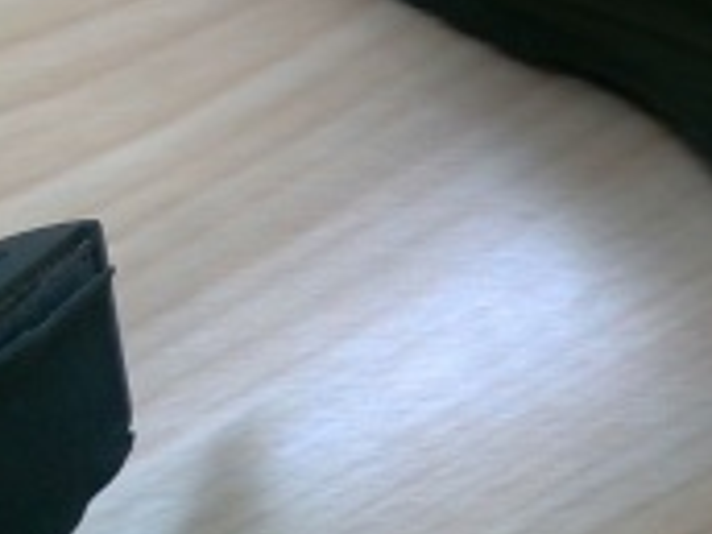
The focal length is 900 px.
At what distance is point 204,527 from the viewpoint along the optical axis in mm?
116

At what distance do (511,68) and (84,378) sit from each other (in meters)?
0.08

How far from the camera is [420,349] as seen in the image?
0.404 feet

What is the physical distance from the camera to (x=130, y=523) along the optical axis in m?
0.12

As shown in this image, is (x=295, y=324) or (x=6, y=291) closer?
(x=6, y=291)

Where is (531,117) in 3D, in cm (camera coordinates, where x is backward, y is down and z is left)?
(-13.7, -2.3, -2.8)

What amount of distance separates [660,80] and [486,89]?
0.03m

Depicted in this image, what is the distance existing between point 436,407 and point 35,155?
7.2 cm

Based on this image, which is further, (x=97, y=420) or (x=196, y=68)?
(x=196, y=68)

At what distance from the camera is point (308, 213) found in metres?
0.13

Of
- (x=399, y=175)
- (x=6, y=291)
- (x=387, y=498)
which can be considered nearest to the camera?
(x=6, y=291)

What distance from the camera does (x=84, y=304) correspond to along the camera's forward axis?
0.09 metres

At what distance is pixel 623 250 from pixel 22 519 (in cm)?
8.4

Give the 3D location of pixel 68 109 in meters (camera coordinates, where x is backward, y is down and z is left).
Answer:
(-0.147, -0.024, 0.043)

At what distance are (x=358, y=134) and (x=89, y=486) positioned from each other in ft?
0.23

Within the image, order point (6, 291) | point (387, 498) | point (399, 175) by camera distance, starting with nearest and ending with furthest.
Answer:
point (6, 291) → point (387, 498) → point (399, 175)

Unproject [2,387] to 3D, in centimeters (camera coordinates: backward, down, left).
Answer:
(-7.5, 0.9, 2.7)

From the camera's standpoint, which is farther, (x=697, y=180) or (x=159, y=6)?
(x=159, y=6)

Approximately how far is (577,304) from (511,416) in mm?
19

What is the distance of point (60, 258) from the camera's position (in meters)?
0.09

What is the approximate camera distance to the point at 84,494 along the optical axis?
0.09 m

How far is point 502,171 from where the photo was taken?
134 mm

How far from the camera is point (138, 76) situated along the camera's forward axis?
14.8 cm
